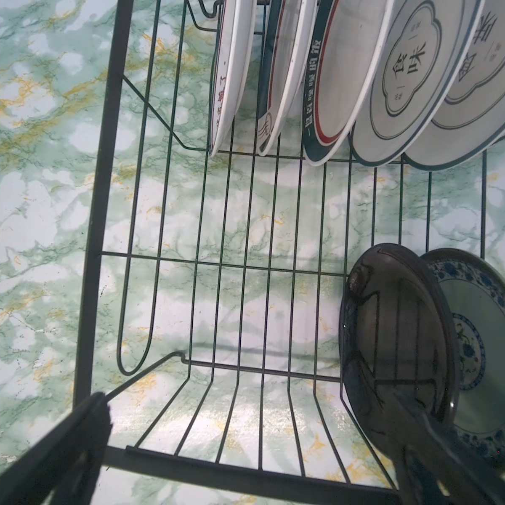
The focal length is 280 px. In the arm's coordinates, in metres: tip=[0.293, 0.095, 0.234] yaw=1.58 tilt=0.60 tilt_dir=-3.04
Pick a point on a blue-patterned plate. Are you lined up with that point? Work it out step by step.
Blue-patterned plate: at (491, 349)
Where the gripper would land, going straight down: (252, 325)
Gap right in the image ≈ 0.164 m
Gap up in the image ≈ 0.000 m
Image right, in the arm's axes = (cos(yaw), sin(yaw)) = (cos(1.58), sin(1.58)) = (-0.009, 1.000)
Image up, in the arm's axes = (-sin(yaw), cos(yaw)) = (-1.000, -0.009)
Move = gap right · image right + gap up · image up = 0.164 · (-0.009, 1.000) + 0.000 · (-1.000, -0.009) = (-0.001, 0.164) m
Target = tip + move = (0.293, 0.095) + (-0.001, 0.164) = (0.292, 0.259) m
Length of the move = √((-0.001)² + 0.164²) = 0.164 m
Lined up (within 0.02 m)? 0.164 ≥ 0.02, so no
